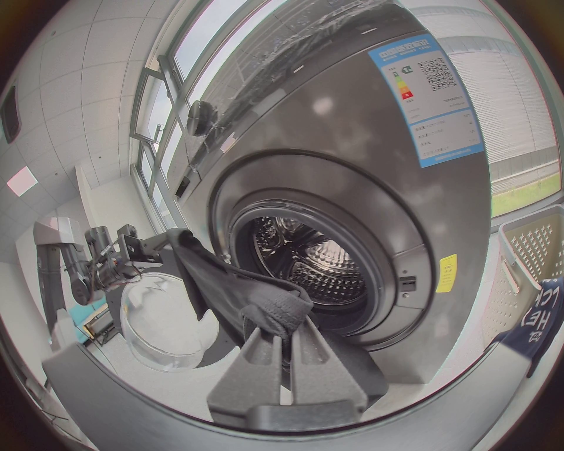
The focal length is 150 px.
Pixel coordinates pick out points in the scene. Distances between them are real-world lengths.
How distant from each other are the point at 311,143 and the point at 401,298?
224 mm

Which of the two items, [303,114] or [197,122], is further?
[197,122]

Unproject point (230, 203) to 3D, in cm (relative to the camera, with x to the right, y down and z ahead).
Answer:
(-9.4, -3.9, 26.6)

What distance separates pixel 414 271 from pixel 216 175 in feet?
1.02

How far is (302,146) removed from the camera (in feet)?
0.48

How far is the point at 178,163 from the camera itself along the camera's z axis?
288 mm

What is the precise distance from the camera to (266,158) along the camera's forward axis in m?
0.18

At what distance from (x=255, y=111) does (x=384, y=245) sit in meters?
0.21

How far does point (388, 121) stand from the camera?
9.3cm

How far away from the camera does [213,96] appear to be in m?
0.17

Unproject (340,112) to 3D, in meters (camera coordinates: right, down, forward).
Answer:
(0.051, -0.098, 0.110)

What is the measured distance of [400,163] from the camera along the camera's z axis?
0.10 meters

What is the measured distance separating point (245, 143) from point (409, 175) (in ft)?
0.59

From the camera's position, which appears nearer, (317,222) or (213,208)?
(317,222)

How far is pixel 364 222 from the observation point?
15.4cm

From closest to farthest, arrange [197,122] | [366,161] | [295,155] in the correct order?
[366,161] → [295,155] → [197,122]

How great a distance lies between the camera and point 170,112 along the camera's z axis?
1.29 metres

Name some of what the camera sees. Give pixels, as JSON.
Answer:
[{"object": "navy garment", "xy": [537, 320]}, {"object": "drum", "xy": [306, 267]}]
